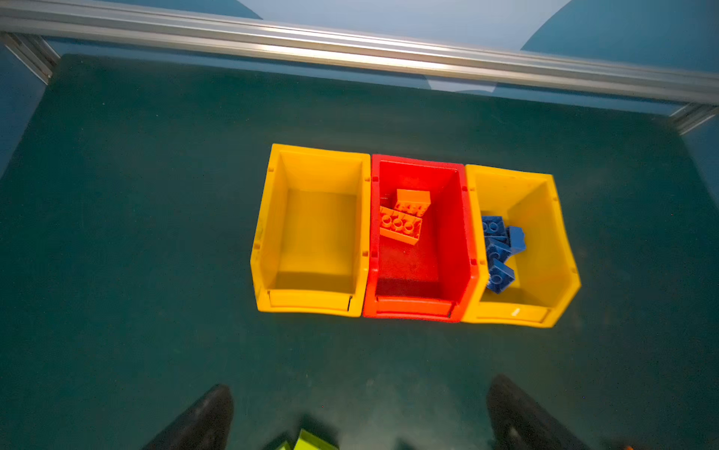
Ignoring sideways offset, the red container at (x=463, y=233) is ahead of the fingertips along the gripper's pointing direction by 205 millimetres.
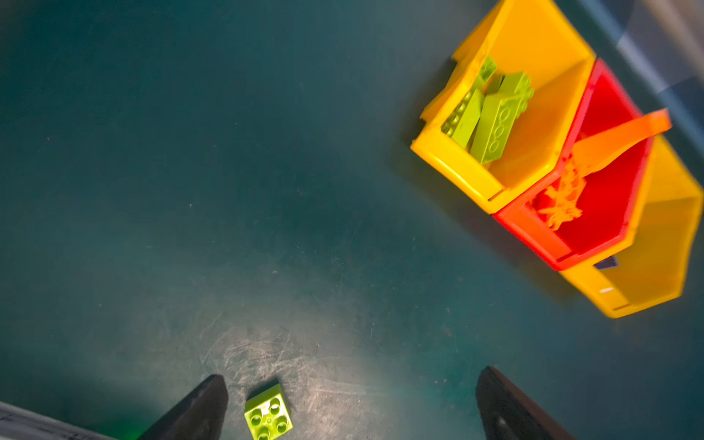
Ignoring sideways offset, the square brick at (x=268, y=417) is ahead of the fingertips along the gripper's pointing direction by 61 millimetres.
